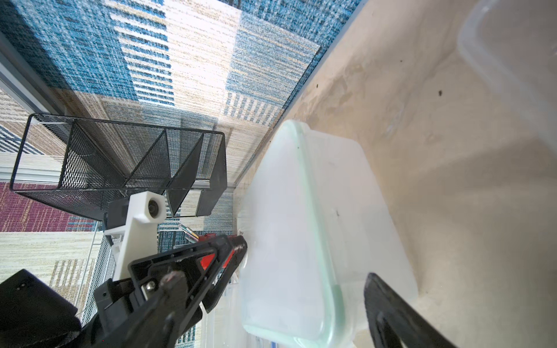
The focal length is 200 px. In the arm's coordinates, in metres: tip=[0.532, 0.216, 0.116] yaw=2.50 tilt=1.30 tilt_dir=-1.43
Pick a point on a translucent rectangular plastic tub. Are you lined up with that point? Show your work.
Translucent rectangular plastic tub: pixel (316, 226)
Where the gripper would land if lowered vertically: (329, 279)
Offset right in the image: about -0.005 m
Offset up in the image: about 0.026 m
Image right, in the arm's axes = (cos(yaw), sin(yaw)) = (cos(2.50), sin(2.50)) = (-0.801, 0.598)
Image up, in the arm's axes = (-sin(yaw), cos(yaw)) = (-0.598, -0.801)
Move = offset right * image right + offset up * image up = -0.005 * (-0.801, 0.598) + 0.026 * (-0.598, -0.801) = (-0.012, -0.024) m
Target = tip + move = (0.532, 0.216) + (-0.012, -0.024) = (0.520, 0.192) m
Distance to move = sqrt((-0.012)^2 + (-0.024)^2) = 0.027 m
Lined up (within 0.02 m)? 0.027 >= 0.02, so no
